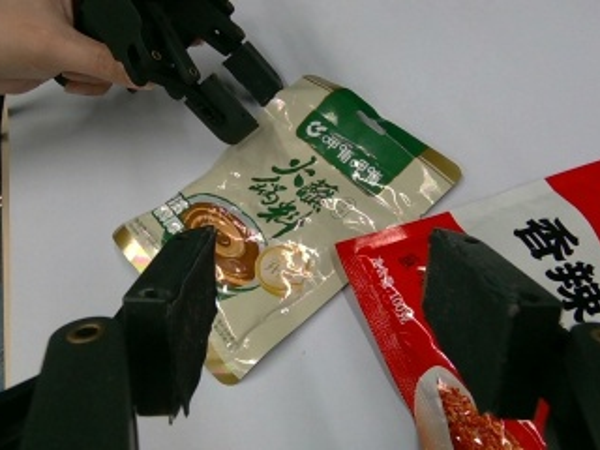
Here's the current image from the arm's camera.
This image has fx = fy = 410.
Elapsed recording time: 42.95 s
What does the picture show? It shows two glossy food packets on a pale tabletop with black gripper fingers around them and part of a hand at the upper left.
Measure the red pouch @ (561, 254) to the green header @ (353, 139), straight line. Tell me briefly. Between the red pouch @ (561, 254) and the green header @ (353, 139), the distance is 128 millimetres.
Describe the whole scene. Two food packets with Chinese writing lie on a pale surface, one beige and green and the other red and white. Black gripper jaws reach in from the bottom, and at the upper left a hand is beside another black gripper that touches or nearly touches the beige packet.
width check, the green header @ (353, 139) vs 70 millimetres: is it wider no
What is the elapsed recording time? 42.95 s
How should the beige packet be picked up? Pinch it gently by an edge so the soft packet isn't punctured or squeezed open.
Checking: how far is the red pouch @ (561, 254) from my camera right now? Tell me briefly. In camera coordinates, the red pouch @ (561, 254) has a depth of 200 millimetres.
